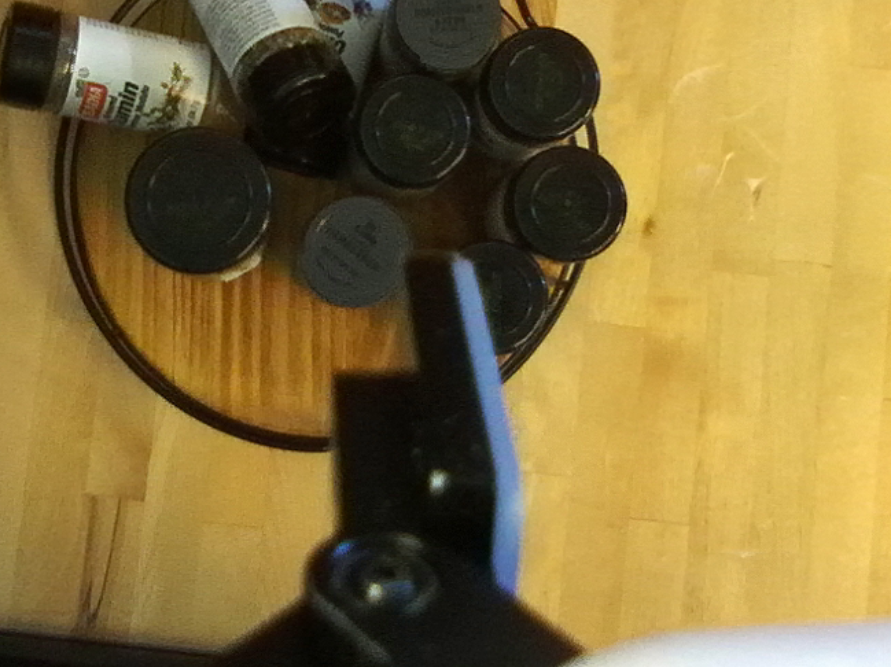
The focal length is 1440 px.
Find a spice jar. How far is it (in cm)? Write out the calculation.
Position in the image: (273, 48)
Edge pixels: (220, 63), (313, 16)
Size in the image = √((313 - 220)² + (63 - 16)²) = 104 px
Physical size ≈ 4.2 cm
Distance from the camera = focal length · physical size / size in the image = 1440 · 4.2 / 104 = 58.2 cm
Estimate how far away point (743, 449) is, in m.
0.672
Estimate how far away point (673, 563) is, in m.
0.668
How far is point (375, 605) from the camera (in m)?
0.102
